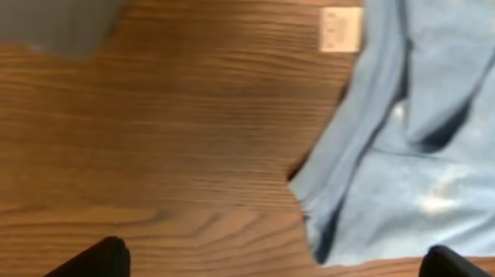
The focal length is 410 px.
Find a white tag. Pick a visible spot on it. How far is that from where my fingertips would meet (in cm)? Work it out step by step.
Where the fingertips would meet: at (273, 260), depth: about 9.5 cm
White tag: at (342, 19), depth: about 23.7 cm
Forward = object depth - fingertip depth = 23.7 - 9.5 = 14.2 cm
Right of the fingertips: about 3.8 cm
Down from the fingertips: about -8.9 cm
Straight-line distance = sqrt(forward^2 + right^2 + down^2) = sqrt(14.2^2 + 3.8^2 + (-8.9)^2) = 17.2 cm
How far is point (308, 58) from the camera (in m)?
0.246
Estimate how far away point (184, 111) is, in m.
0.258
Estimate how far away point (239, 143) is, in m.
0.265
